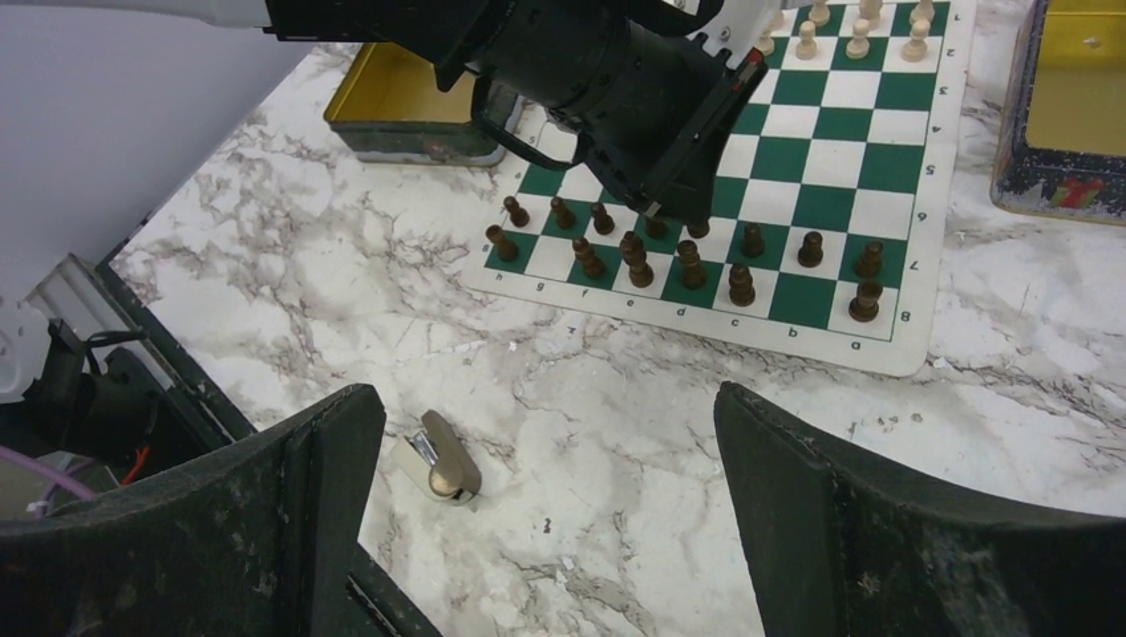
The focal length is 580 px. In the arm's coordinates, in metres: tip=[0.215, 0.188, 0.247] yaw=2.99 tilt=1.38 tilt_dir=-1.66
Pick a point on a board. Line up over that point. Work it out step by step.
Board: pixel (842, 146)
Spot straight below the gripper: (670, 529)
Offset right in the image ≈ 0.149 m
Offset up in the image ≈ 0.256 m
Image right, in the arm's axes = (cos(yaw), sin(yaw)) = (cos(2.99), sin(2.99)) = (-0.989, 0.151)
Image up, in the arm's axes = (-sin(yaw), cos(yaw)) = (-0.151, -0.989)
Move = offset right * image right + offset up * image up = 0.149 * (-0.989, 0.151) + 0.256 * (-0.151, -0.989) = (-0.186, -0.231) m
Target = tip + move = (0.215, 0.188) + (-0.186, -0.231) = (0.029, -0.043) m
Length of the move = sqrt((-0.186)^2 + (-0.231)^2) = 0.297 m
Already lined up (within 0.02 m)? 0.297 >= 0.02, so no
